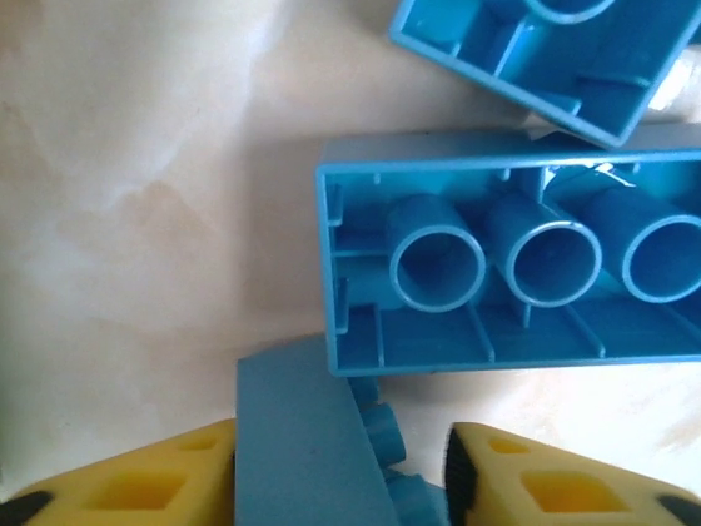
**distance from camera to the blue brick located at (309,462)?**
around 0.068 m

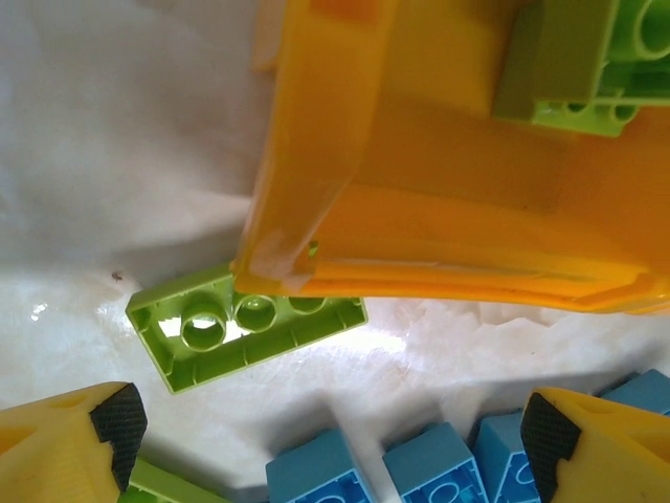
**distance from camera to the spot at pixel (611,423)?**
around 0.071 m

